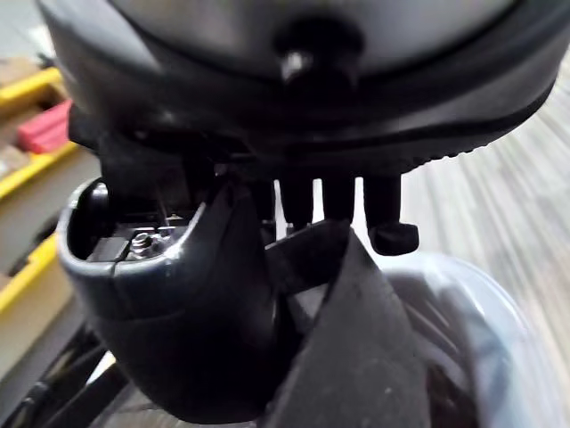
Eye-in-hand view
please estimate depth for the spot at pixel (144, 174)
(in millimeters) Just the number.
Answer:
57
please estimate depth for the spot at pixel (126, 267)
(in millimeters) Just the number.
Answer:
45
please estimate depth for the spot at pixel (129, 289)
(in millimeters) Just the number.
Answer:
45
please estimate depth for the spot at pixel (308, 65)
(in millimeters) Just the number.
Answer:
45
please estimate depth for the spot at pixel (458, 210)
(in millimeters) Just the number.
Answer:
726
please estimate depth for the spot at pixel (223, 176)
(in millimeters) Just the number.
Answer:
62
